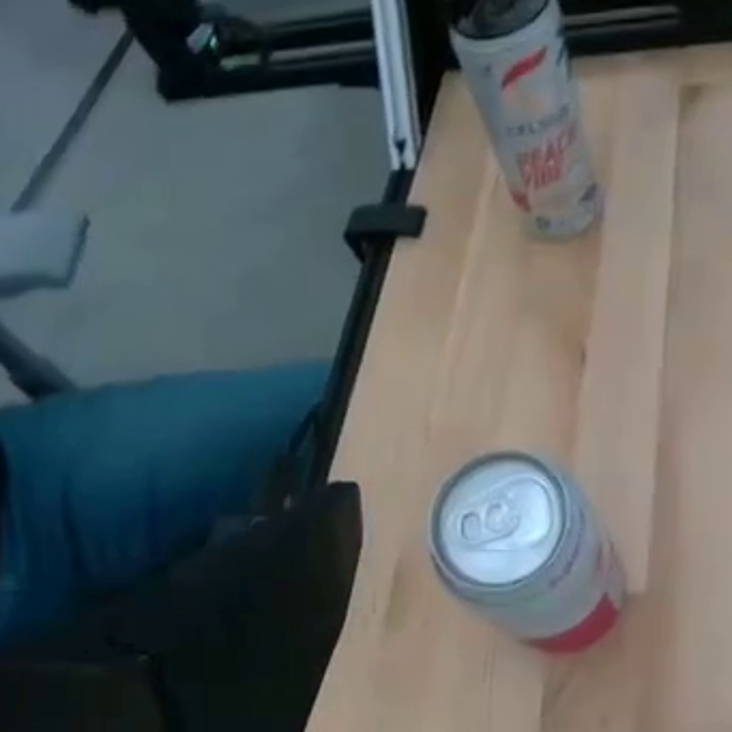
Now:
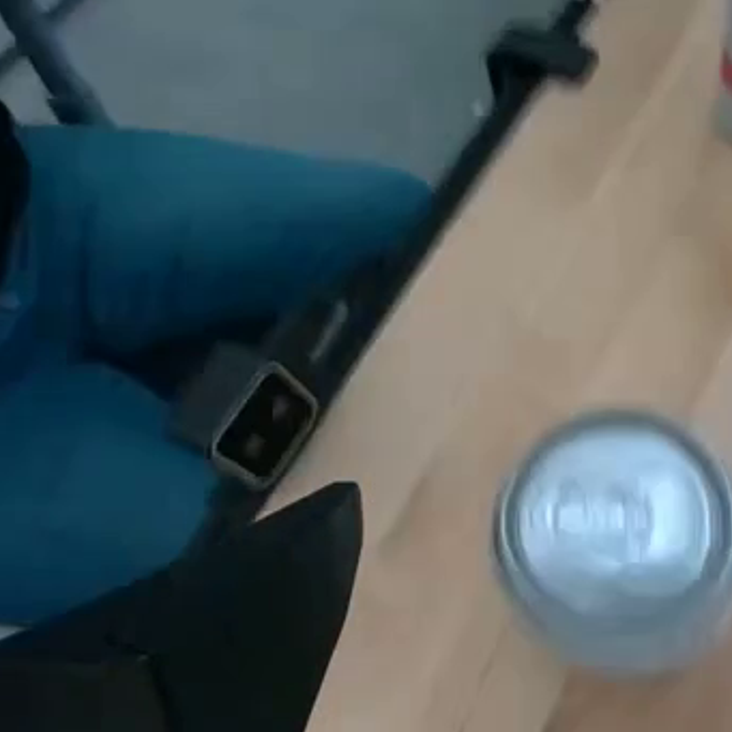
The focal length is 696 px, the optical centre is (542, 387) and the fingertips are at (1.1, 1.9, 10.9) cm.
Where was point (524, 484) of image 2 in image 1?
[440, 522]
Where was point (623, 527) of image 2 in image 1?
[504, 524]
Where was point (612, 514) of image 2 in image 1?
[496, 519]
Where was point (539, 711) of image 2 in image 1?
[536, 693]
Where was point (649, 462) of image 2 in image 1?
[509, 480]
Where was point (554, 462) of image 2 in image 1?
[453, 501]
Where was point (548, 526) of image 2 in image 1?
[462, 541]
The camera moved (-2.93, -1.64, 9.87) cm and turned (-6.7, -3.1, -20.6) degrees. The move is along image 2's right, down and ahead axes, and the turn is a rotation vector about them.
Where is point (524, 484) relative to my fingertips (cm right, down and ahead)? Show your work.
Match in image 1: (440, 522)
Lens distortion: small
Without the rotation = (440, 522) rotated by (6.7, 3.1, 20.6) degrees = (453, 403)
Shift in y = 403 - 484 = -81 px
Pixels from centre = 403 - 387 = 16 px
Depth = (focal length * move down - pixels from centre * move ahead) / shift = (696 * (-1.64) - 16 * 9.87) / (-81) = (-1141.44 - 157.92) / (-81) = -1299.36 / (-81) = 16.0 cm
Right of the camera = (x - centre x) * depth / focal length = (524 - 542) * 16.0 / 696 = -0.4 cm
Down from the camera = (y - centre y) * depth / focal length = (484 - 387) * 16.0 / 696 = 2.2 cm
Offset = (right, down, depth) - fingertips = (-0.4, 2.2, 16.0) - (1.1, 1.9, 10.9) = (-1.5, 0.3, 5.1) cm
Would closing now pinch that exact spot? no
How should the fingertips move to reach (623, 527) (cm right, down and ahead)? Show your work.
Match in image 1: (504, 524)
Lens distortion: small
Without the rotation = (504, 524) rotated by (6.7, 3.1, 20.6) degrees = (511, 427)
Shift in x = 511 - 623 = -112 px
Pixels from centre = 511 - 542 = -31 px
Depth = (focal length * move right - pixels from centre * move ahead) / shift = (696 * (-2.93) - (-31) * 9.87) / (-112) = (-2039.28 - (-305.97)) / (-112) = -1733.31 / (-112) = 15.5 cm
Right of the camera = (x - centre x) * depth / focal length = (623 - 542) * 15.5 / 696 = 1.8 cm
Down from the camera = (y - centre y) * depth / focal length = (527 - 387) * 15.5 / 696 = 3.1 cm
Offset = (right, down, depth) - fingertips = (1.8, 3.1, 15.5) - (1.1, 1.9, 10.9) = (0.7, 1.2, 4.6) cm
Would closing now pinch that exact spot? no
